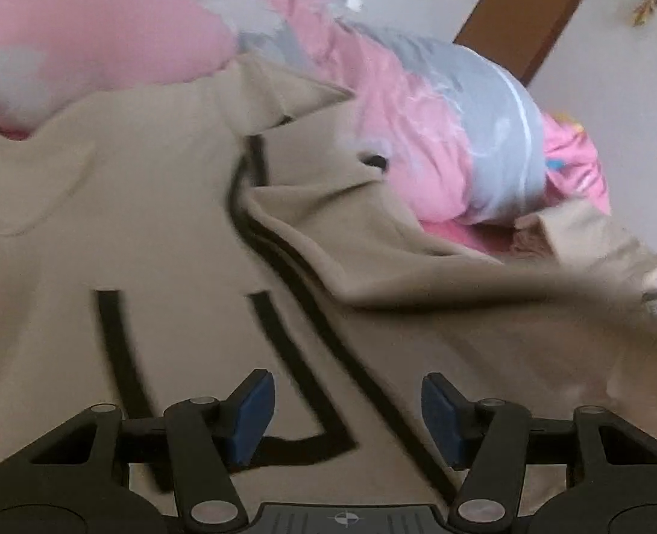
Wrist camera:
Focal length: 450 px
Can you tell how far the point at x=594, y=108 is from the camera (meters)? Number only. 1.63
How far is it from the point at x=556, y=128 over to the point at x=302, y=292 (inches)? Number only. 27
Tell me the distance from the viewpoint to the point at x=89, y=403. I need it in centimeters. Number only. 16
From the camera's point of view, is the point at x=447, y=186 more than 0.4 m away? Yes
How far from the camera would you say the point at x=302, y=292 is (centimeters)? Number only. 33
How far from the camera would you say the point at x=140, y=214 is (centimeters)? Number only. 29
